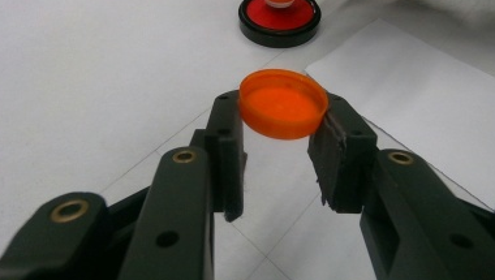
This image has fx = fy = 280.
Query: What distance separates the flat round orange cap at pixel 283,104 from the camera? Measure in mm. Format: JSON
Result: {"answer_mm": 104}
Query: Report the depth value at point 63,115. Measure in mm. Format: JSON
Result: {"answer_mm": 195}
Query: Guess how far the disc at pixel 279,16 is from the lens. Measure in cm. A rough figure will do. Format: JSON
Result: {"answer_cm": 23}
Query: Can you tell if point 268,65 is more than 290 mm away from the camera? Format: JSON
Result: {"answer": false}
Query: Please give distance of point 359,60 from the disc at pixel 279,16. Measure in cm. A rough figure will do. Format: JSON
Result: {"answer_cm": 7}
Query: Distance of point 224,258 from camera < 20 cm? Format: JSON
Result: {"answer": true}
